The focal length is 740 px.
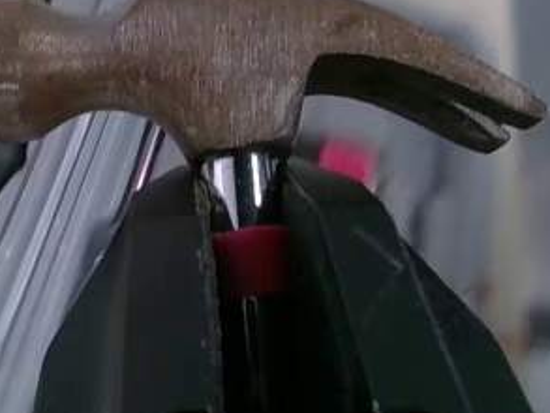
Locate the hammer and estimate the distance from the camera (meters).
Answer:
[228, 66], 0.091 meters

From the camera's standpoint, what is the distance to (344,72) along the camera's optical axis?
96 millimetres

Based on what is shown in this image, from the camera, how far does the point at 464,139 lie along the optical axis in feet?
0.341

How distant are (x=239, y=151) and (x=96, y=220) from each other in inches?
4.01

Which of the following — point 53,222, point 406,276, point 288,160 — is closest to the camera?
point 406,276

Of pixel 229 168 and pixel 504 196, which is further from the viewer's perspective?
pixel 504 196

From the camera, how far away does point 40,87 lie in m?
0.094

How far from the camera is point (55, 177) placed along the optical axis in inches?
7.42

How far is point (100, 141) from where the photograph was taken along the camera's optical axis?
0.636 feet

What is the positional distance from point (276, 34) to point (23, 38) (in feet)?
0.113

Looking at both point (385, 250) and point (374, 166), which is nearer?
point (385, 250)

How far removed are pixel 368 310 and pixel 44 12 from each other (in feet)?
0.204

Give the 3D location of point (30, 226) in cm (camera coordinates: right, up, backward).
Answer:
(-6.1, -0.5, -18.1)

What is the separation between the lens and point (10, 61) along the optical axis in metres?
0.094

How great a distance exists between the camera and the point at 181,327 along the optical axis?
0.066 metres

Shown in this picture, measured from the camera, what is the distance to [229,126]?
9.0cm

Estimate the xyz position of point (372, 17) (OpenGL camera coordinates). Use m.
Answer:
(0.012, 0.024, -0.093)

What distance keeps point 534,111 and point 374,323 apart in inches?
1.75
